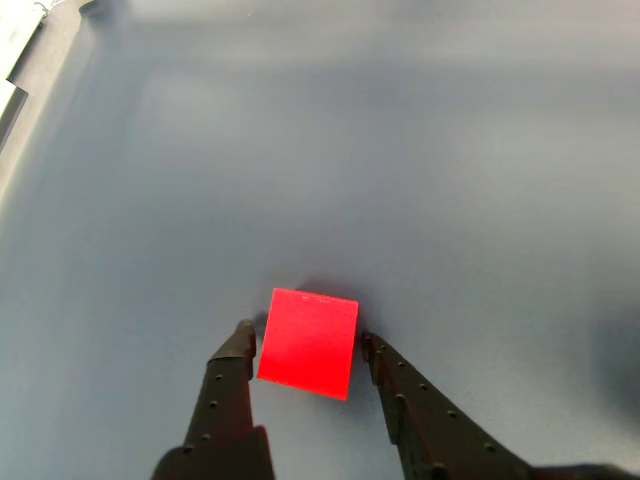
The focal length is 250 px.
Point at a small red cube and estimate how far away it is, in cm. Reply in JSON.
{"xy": [307, 345], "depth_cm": 10.7}
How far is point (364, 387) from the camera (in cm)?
12.3
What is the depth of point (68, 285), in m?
0.151
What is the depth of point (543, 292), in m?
0.123
